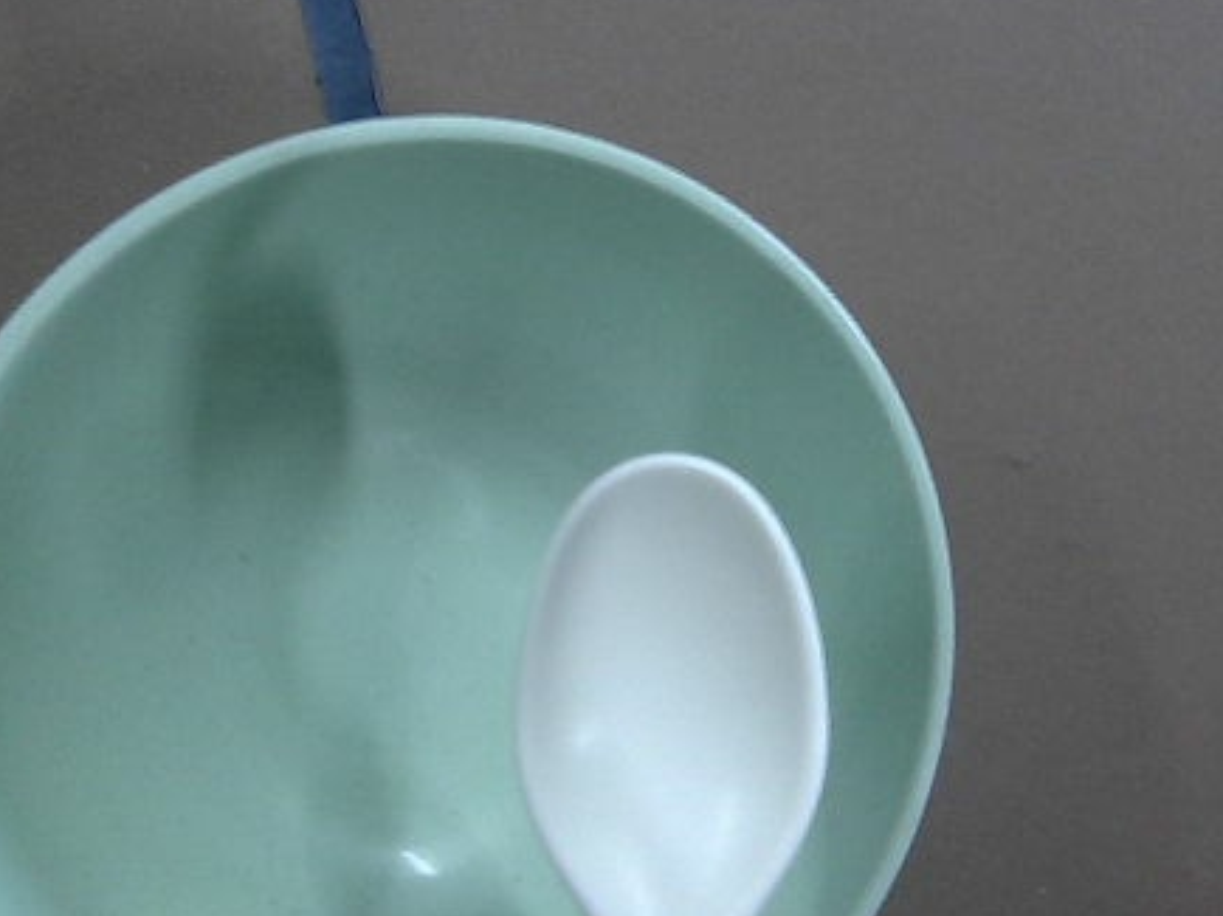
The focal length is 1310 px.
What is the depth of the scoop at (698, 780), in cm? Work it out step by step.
True size ≈ 3.3 cm
Endpoints: (525, 780), (821, 780)
Apparent size = 821 − 525 = 296 px
Distance from the camera = focal length × true size / apparent size = 1310 × 3.3 / 296 = 14.6 cm
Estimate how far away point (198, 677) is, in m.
0.198
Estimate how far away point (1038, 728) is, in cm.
24.9
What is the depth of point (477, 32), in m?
0.216
